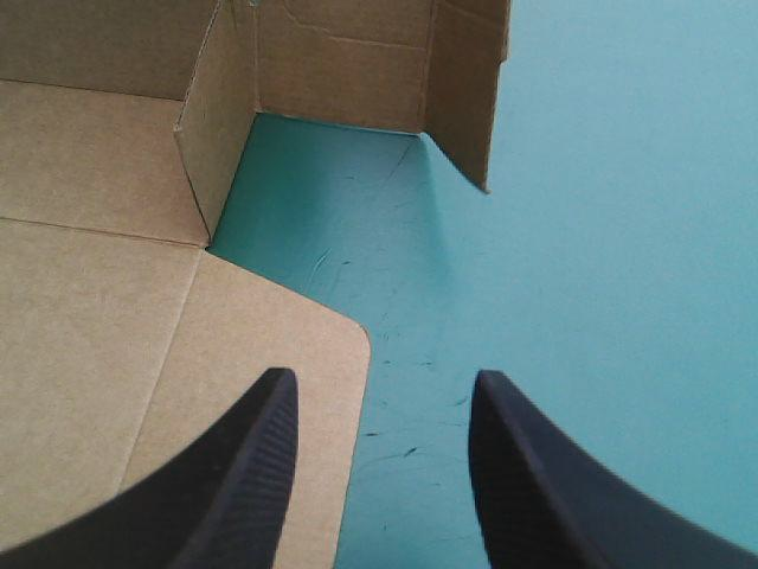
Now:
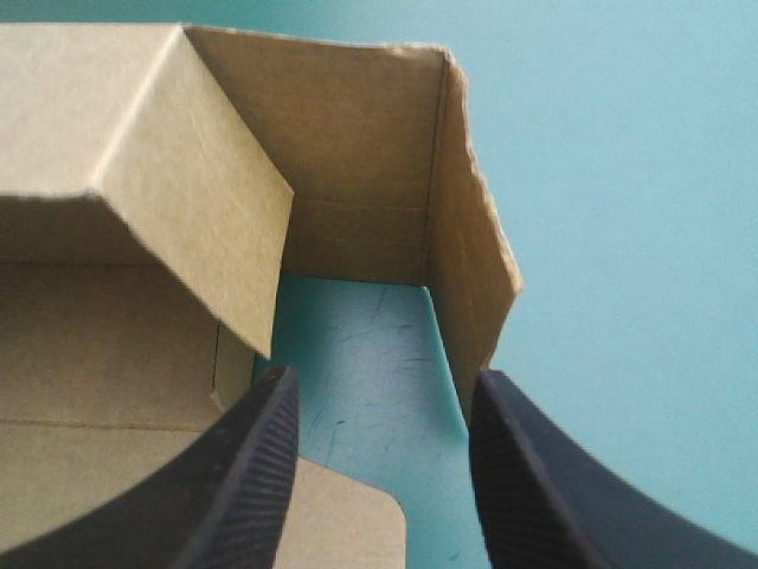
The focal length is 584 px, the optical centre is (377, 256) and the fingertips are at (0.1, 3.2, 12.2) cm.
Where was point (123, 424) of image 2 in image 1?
[82, 227]
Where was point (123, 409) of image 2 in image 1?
[84, 214]
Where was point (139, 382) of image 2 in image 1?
[105, 192]
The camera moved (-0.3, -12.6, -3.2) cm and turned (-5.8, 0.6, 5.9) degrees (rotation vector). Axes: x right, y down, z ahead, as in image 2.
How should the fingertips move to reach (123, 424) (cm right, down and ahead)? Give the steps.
Same point in image 1: (82, 227)
Lens distortion: small
With the camera's turn undone = (82, 227) rotated by (5.8, -0.6, -5.9) degrees = (68, 198)
Shift in y = 198 - 424 = -226 px
Pixels from centre = 198 - 256 = -58 px
Depth = (focal length * move down - pixels from centre * move ahead) / shift = (584 * (-12.6) - (-58) * (-3.2)) / (-226) = (-7358.4 - 185.6) / (-226) = -7544 / (-226) = 33.4 cm
Right of the camera ≈ -14.4 cm
Down from the camera ≈ 9.5 cm
Offset = (right, down, depth) - fingertips = (-14.4, 9.5, 33.4) - (0.1, 3.2, 12.2) = (-14.5, 6.3, 21.2) cm
Between the fingers? no
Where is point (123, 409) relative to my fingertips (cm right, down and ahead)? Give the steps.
Same point in image 1: (84, 214)
Lens distortion: small
With the camera's turn undone = (84, 214) rotated by (5.8, -0.6, -5.9) degrees = (67, 185)
Shift in y = 185 - 409 = -224 px
Pixels from centre = 185 - 256 = -71 px
Depth = (focal length * move down - pixels from centre * move ahead) / shift = (584 * (-12.6) - (-71) * (-3.2)) / (-224) = (-7358.4 - 227.2) / (-224) = -7585.6 / (-224) = 33.9 cm
Right of the camera ≈ -14.6 cm
Down from the camera ≈ 8.8 cm
Offset = (right, down, depth) - fingertips = (-14.6, 8.8, 33.9) - (0.1, 3.2, 12.2) = (-14.7, 5.6, 21.7) cm
Between the fingers? no
